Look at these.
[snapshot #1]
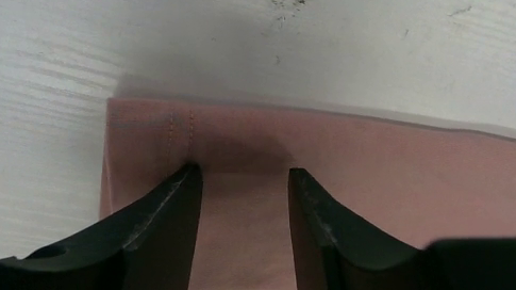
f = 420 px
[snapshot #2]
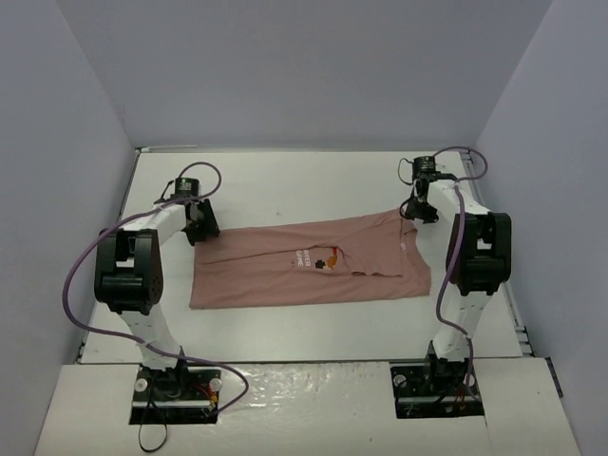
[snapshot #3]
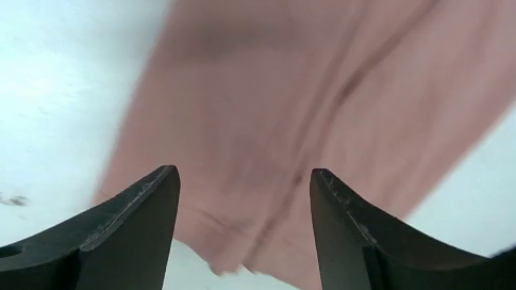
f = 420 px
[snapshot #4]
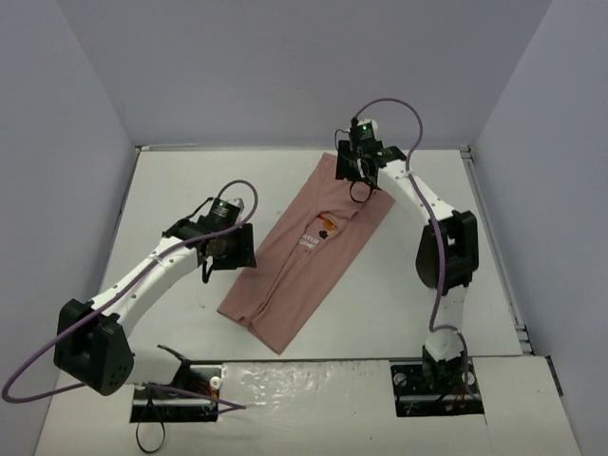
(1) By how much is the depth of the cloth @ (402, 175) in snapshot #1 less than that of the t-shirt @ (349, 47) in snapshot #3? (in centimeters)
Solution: 8.2 cm
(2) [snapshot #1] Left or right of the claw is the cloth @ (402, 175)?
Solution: right
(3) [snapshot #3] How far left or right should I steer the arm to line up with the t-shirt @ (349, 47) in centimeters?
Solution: 5.9 cm to the right
